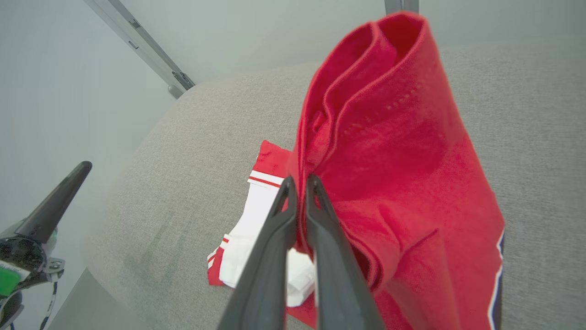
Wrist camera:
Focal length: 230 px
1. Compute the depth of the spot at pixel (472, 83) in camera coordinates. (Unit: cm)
25.7 cm
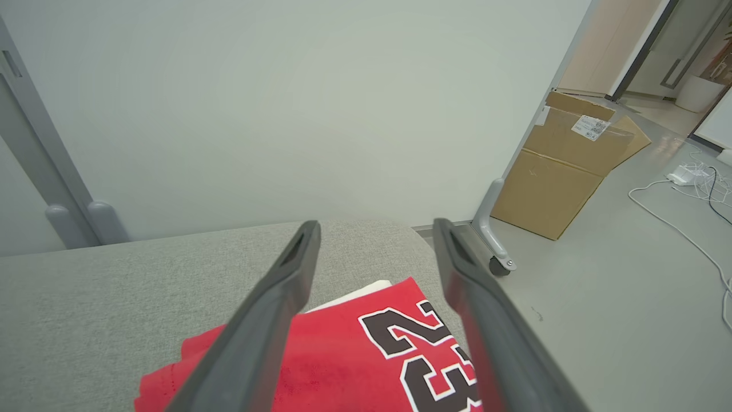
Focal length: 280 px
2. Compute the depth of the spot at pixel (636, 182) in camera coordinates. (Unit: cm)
148.8 cm
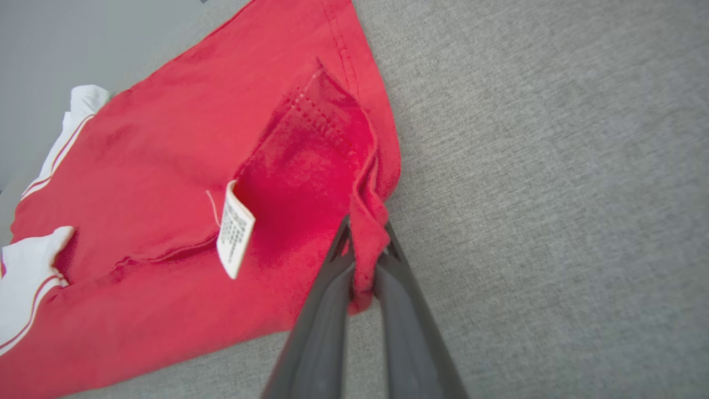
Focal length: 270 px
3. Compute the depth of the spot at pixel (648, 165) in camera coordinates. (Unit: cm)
9.2 cm
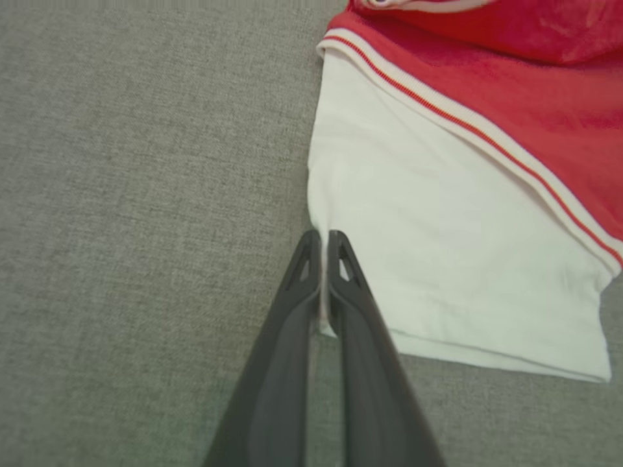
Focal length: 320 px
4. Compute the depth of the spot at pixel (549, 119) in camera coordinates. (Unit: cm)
15.2 cm
